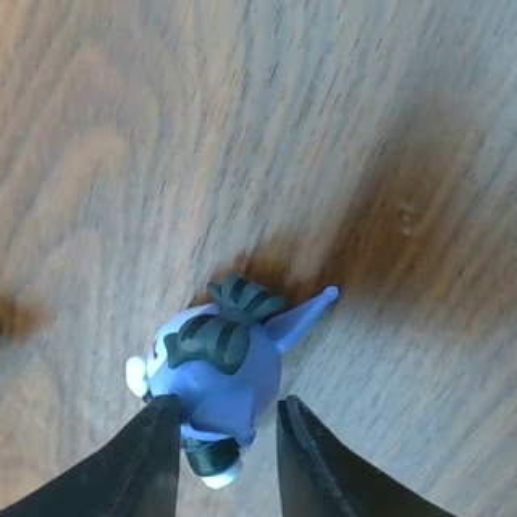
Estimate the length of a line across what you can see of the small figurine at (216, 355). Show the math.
Physical size: about 3.1 cm
Edges: (163, 326), (276, 388)
Size in the image = sqrt((276 - 163)^2 + (388 - 326)^2) = 129 px
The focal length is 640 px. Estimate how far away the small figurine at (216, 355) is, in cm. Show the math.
Depth = focal length * physical size / size in the image = 640 * 3.1 / 129 = 15.4 cm
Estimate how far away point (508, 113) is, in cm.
13.4
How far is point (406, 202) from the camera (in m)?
0.15
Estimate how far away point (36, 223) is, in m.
0.18
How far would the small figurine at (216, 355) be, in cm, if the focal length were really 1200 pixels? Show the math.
Depth = focal length * physical size / size in the image = 1200 * 3.1 / 129 = 28.8 cm
